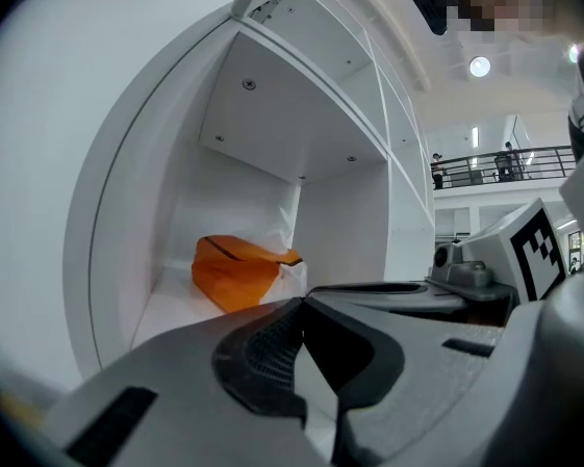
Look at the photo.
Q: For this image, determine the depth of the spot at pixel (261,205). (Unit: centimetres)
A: 35.3 centimetres
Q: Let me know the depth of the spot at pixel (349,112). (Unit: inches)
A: 5.8 inches
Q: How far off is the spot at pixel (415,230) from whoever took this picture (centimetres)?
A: 69.6 centimetres
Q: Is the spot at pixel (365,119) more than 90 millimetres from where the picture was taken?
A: Yes
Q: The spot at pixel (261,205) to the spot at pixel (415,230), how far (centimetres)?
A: 80.1 centimetres
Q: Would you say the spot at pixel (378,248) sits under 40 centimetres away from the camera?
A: Yes
